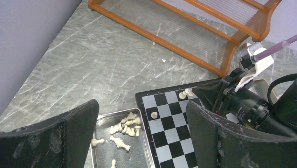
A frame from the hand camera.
I want to know how far the point at <25, 12> is from the metal tray @ <136, 151>. In inches, please. A rough figure will do. Number only.

16

I want to know how far the point at <26, 94> is from the point at <151, 44>. In inches, please. A rough figure will do. Number only.

14

I want to know how far the point at <130, 156> is from the point at <219, 42>. In inches, please. A rough figure will do. Number only.

19

I want to know how far the point at <117, 109> is from the point at <83, 125>. In inches, please. A rough figure will do. Number only.

11

depth from camera for the point at <117, 109>
In inches, please. A rough figure will do. Number only.

15

How far from the camera would you say the point at <219, 42> is? In inches, please. A rough figure will do. Number only.

22

How far is the metal tray @ <136, 151> from where the picture was taken? In inches, please. A rough figure will do. Number only.

14

Pick the nearer of the point at <151, 44> and the point at <26, 94>.

point at <26, 94>

